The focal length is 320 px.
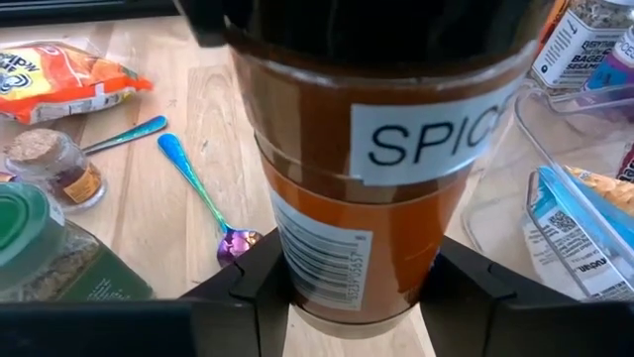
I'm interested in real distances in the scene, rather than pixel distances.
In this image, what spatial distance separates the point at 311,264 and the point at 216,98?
0.299 m

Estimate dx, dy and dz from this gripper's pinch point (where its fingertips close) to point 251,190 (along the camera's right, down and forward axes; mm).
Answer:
(-65, -9, 152)

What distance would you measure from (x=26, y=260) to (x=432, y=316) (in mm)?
143

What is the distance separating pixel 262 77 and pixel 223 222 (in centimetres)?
21.3

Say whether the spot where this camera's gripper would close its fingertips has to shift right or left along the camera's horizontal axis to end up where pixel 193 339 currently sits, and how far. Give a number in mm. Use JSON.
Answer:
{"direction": "left", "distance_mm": 25}

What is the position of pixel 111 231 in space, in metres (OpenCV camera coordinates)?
(-0.153, 0.039, 0.234)

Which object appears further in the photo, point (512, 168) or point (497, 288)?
point (512, 168)

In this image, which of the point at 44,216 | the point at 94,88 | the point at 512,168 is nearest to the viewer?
the point at 44,216

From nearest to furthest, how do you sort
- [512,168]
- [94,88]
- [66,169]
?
[512,168] → [66,169] → [94,88]

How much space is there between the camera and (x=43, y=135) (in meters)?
0.215

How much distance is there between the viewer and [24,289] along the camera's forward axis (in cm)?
12.2

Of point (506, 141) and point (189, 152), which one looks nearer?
point (506, 141)

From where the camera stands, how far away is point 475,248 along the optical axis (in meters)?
0.236

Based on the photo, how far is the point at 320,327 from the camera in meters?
0.089

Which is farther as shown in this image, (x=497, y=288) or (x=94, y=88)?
(x=94, y=88)

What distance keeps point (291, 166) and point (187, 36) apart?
0.422m

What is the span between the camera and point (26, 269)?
11.8 centimetres

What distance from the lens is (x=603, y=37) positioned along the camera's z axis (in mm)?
295

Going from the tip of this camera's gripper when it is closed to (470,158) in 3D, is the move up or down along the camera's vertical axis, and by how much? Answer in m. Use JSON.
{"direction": "up", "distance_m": 0.022}

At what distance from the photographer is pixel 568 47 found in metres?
0.316

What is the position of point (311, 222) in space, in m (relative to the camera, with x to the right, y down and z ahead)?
(-0.001, 0.008, 0.059)

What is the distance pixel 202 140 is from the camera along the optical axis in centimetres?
29.3

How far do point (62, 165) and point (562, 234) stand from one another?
1.002 ft

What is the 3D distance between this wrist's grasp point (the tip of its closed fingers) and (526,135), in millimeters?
123

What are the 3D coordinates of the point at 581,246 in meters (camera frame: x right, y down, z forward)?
(0.125, 0.032, 0.150)

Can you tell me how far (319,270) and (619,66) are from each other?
348 millimetres

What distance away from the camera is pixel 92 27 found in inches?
15.87
